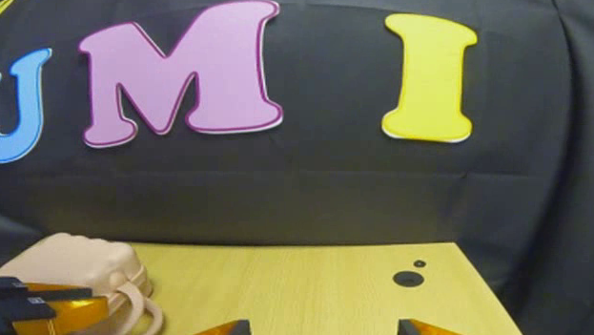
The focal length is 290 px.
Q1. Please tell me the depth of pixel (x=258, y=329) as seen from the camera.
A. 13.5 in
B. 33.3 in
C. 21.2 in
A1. A

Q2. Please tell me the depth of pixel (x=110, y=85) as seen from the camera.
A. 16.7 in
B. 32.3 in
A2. A

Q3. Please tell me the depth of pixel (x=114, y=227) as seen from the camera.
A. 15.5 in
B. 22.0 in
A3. B

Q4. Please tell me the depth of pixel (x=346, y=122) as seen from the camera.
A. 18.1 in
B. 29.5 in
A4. A

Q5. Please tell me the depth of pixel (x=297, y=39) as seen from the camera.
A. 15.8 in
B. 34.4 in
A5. A

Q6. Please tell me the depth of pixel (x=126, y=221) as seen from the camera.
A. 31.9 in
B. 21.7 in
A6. B

